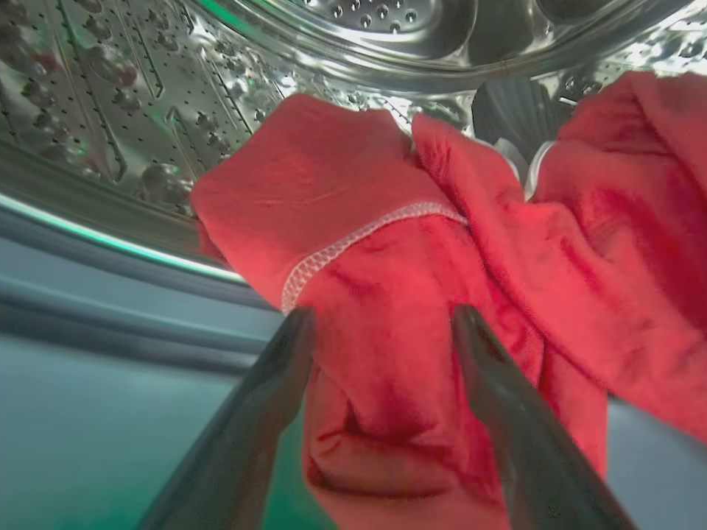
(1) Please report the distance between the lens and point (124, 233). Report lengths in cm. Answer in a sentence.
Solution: Looking through the camera, point (124, 233) is about 13.9 centimeters away.
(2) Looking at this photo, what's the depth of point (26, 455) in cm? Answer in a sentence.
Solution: From the lens, point (26, 455) is about 9.2 centimeters away.
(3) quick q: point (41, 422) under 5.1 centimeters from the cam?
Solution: No
